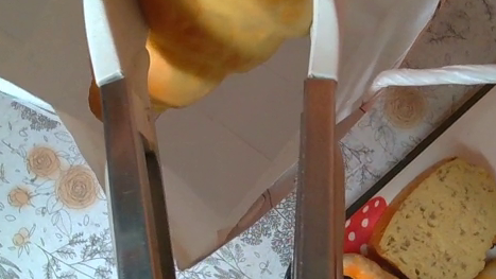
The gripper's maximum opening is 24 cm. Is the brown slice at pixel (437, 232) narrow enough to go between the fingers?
yep
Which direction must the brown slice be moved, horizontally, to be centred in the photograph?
left
